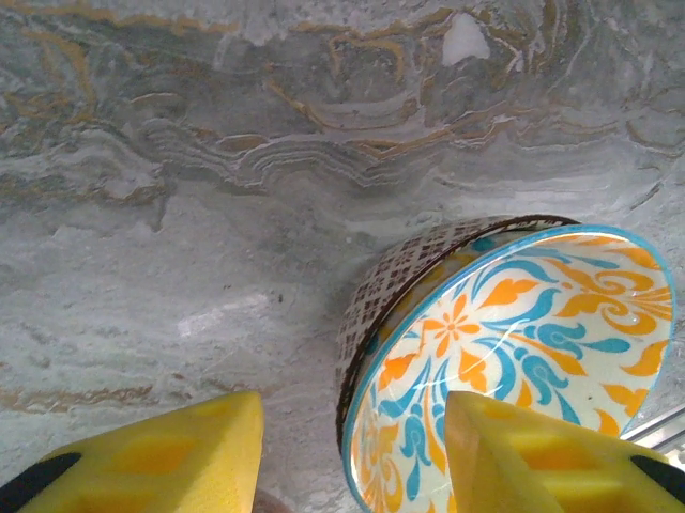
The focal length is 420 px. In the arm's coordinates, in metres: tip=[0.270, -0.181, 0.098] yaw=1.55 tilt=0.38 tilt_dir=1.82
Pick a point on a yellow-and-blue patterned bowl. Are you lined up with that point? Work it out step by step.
Yellow-and-blue patterned bowl: at (552, 325)
Spot straight below the gripper: (276, 276)
Offset right in the image ≈ 0.106 m
Offset up in the image ≈ -0.022 m
Image right, in the arm's axes = (cos(yaw), sin(yaw)) = (cos(1.55), sin(1.55)) = (0.021, 1.000)
Image up, in the arm's axes = (-sin(yaw), cos(yaw)) = (-1.000, 0.021)
Move = offset right × image right + offset up × image up = 0.106 × (0.021, 1.000) + (-0.022) × (-1.000, 0.021) = (0.024, 0.106) m
New position = tip + move = (0.270, -0.181) + (0.024, 0.106) = (0.294, -0.075) m
Distance to move = √(0.024² + 0.106²) = 0.109 m
Lined up (within 0.02 m)? 0.109 ≥ 0.02, so no
